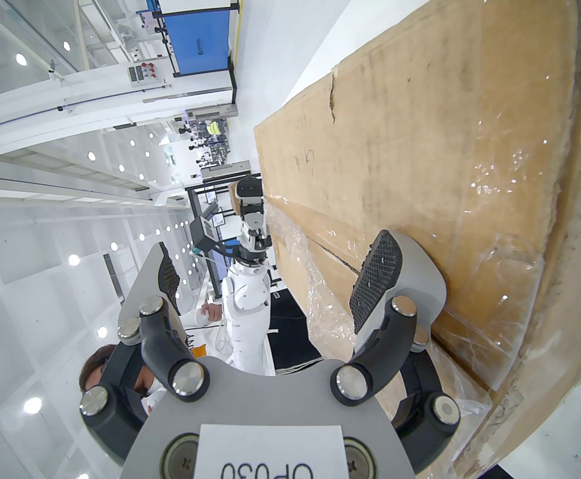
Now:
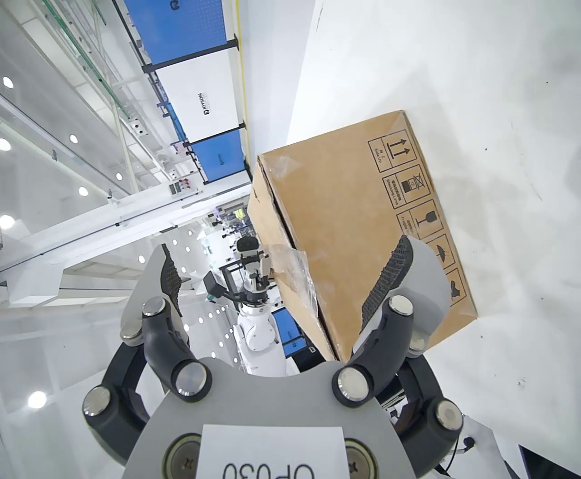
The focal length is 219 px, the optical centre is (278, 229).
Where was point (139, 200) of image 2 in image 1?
[88, 81]
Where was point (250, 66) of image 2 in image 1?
out of view
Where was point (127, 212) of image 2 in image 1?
[73, 94]
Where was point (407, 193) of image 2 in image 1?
out of view
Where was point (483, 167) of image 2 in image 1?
out of view
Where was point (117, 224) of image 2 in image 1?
[60, 108]
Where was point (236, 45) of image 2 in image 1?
out of view
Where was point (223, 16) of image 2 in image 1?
out of view
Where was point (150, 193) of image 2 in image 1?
[104, 74]
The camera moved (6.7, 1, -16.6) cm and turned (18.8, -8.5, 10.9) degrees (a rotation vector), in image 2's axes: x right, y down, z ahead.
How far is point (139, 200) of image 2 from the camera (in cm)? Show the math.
In image 1: (88, 81)
Lens distortion: too large to triangulate
Depth: about 423.0 cm
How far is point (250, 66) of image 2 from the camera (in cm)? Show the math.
In image 1: out of view, so can't triangulate
Depth: about 248.1 cm
